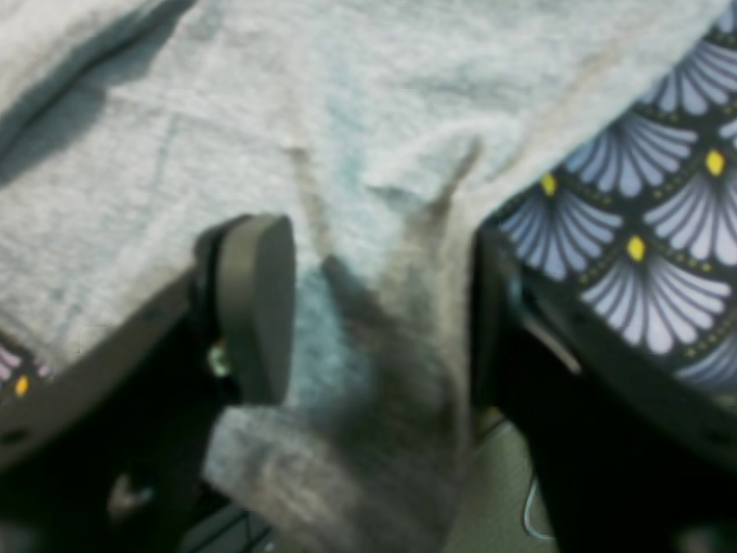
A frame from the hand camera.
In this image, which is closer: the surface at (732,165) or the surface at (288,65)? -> surface at (732,165)
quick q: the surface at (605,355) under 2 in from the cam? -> No
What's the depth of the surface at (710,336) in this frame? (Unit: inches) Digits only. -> 4.0
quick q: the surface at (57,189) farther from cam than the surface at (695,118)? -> Yes
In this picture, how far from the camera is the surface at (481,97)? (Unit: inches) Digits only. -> 4.8
